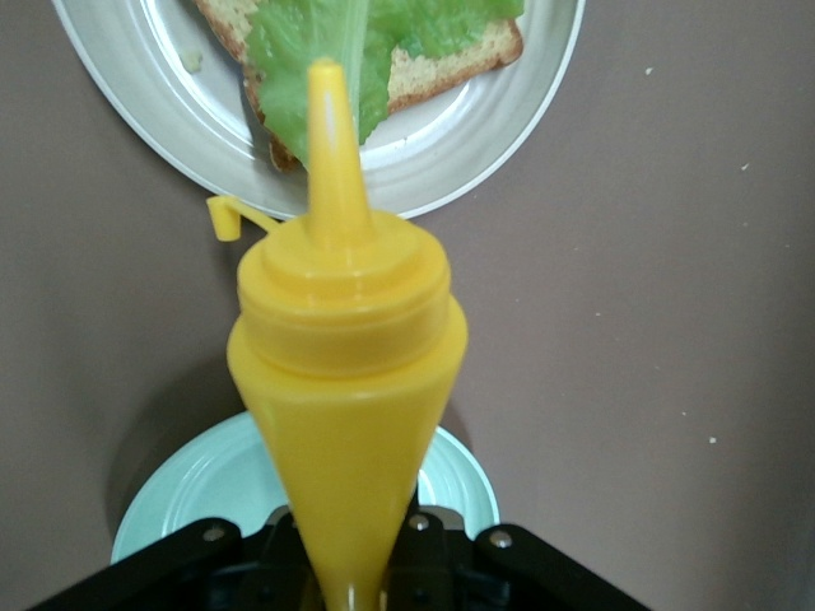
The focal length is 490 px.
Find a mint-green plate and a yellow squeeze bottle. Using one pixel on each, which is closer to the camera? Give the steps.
Mint-green plate: at (222, 476), depth ≈ 24.6 cm
Yellow squeeze bottle: at (347, 346), depth ≈ 9.6 cm
Compare the depths: 9.6 < 24.6
Answer: yellow squeeze bottle
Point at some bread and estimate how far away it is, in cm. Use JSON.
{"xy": [420, 77], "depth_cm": 20.1}
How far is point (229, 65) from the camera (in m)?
0.201
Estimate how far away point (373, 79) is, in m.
0.182
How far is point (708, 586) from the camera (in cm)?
37.4
